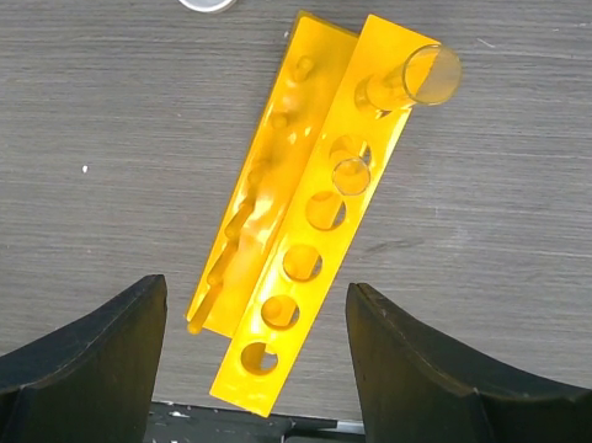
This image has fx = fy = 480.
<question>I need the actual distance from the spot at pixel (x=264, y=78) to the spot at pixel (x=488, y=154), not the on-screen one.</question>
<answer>16.2 centimetres.</answer>
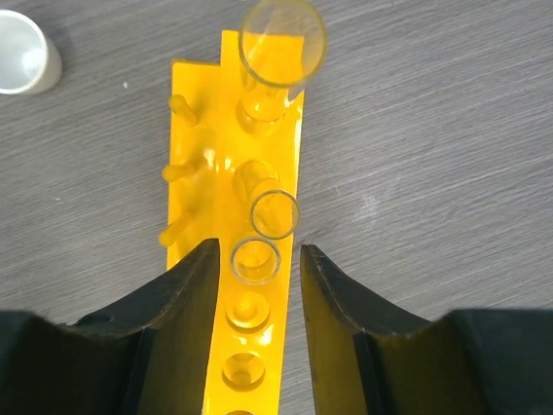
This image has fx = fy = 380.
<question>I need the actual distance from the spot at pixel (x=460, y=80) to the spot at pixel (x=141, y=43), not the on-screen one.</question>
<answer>21.7 centimetres.</answer>
